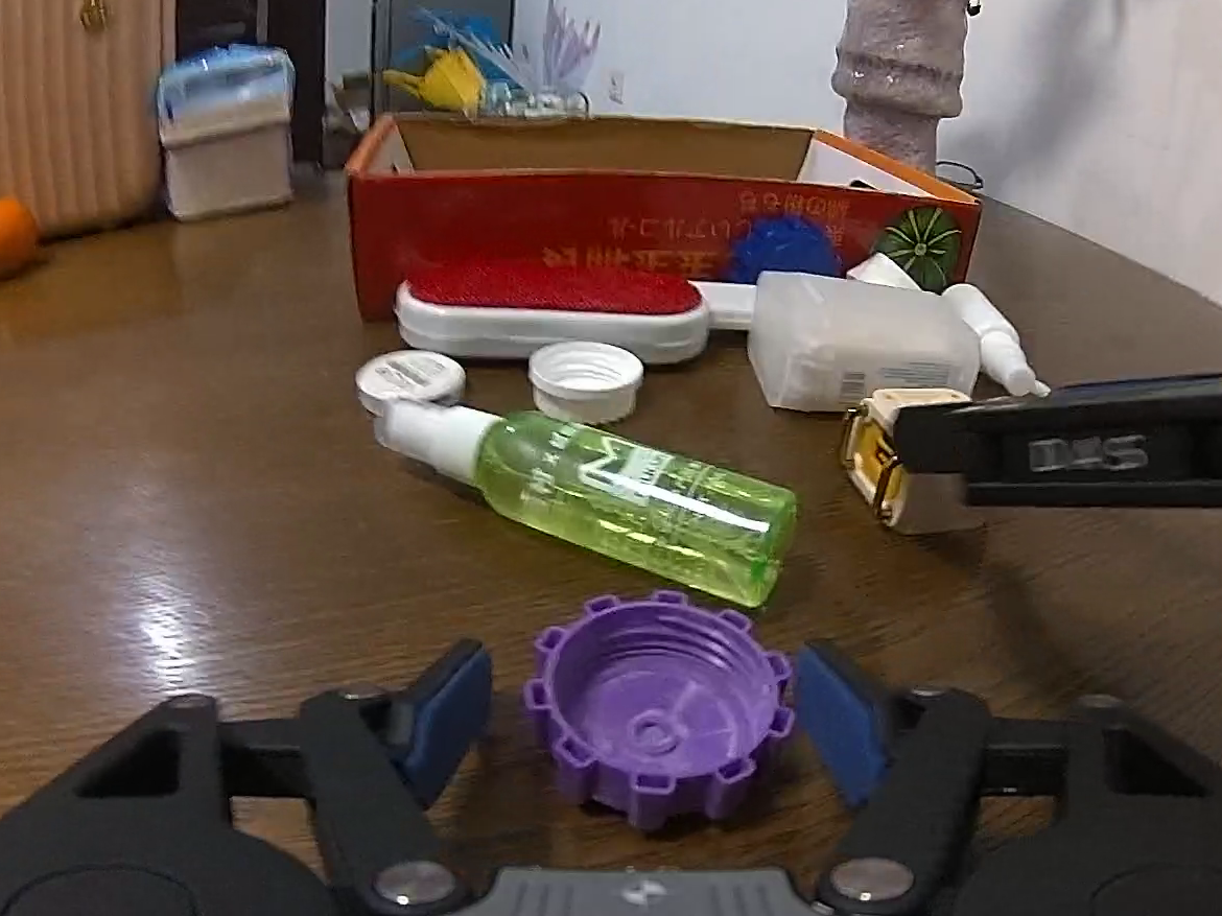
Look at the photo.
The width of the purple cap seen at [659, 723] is 5cm.
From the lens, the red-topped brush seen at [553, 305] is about 30cm away.
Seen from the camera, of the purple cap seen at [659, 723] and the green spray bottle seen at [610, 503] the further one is the green spray bottle.
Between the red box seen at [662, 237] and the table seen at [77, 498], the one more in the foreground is the table.
